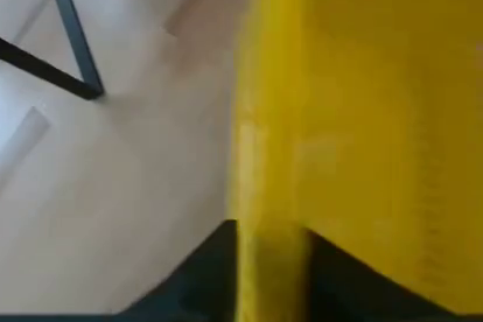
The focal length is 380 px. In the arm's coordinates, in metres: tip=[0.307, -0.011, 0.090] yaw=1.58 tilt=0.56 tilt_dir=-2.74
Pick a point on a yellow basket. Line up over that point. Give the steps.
Yellow basket: pixel (266, 219)
Where the gripper would land: (262, 236)
Offset right in the image ≈ 0.004 m
Offset up in the image ≈ 0.004 m
Image right, in the arm's axes = (cos(yaw), sin(yaw)) = (cos(1.58), sin(1.58)) = (-0.009, 1.000)
Image up, in the arm's axes = (-sin(yaw), cos(yaw)) = (-1.000, -0.009)
Move = offset right × image right + offset up × image up = 0.004 × (-0.009, 1.000) + 0.004 × (-1.000, -0.009) = (-0.004, 0.004) m
New position = tip + move = (0.307, -0.011) + (-0.004, 0.004) = (0.303, -0.007) m
Length of the move = √((-0.004)² + 0.004²) = 0.006 m
Lined up already (within 0.02 m)? 0.006 < 0.02, so yes
